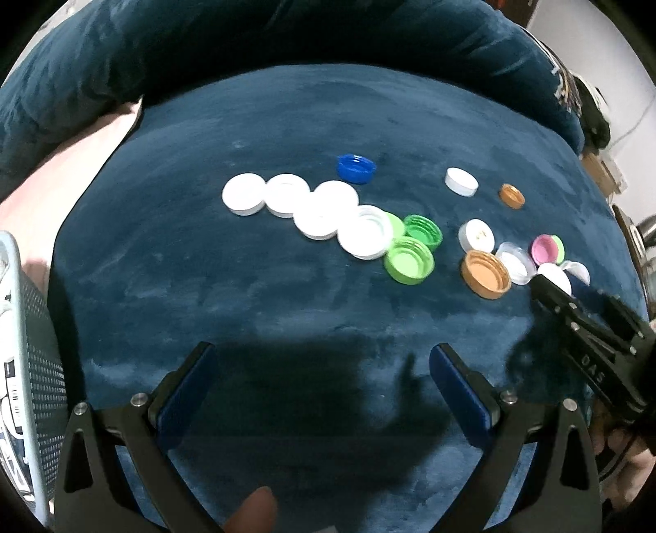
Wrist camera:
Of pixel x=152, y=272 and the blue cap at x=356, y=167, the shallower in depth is pixel x=152, y=272.
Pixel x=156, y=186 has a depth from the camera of 18.5 centimetres.
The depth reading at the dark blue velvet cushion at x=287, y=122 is 24.4 centimetres.
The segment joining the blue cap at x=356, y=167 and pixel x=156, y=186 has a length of 18.0 centimetres.
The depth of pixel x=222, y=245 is 15.9 centimetres.
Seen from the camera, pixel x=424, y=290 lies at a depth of 15.4 centimetres.
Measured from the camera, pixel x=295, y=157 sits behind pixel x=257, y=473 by 11.0 centimetres.
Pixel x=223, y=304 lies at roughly 14.3 centimetres from the camera.
